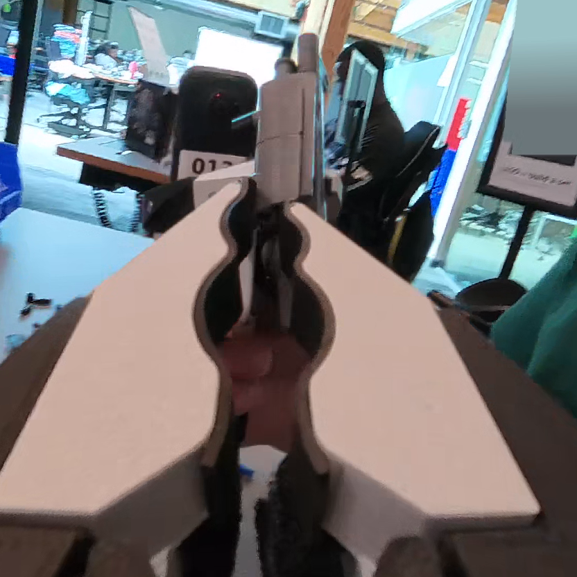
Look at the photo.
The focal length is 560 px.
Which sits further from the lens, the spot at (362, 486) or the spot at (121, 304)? the spot at (121, 304)
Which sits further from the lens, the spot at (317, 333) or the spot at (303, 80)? the spot at (303, 80)
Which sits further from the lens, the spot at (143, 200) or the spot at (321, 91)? the spot at (143, 200)
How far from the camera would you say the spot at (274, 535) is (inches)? 11.7 in
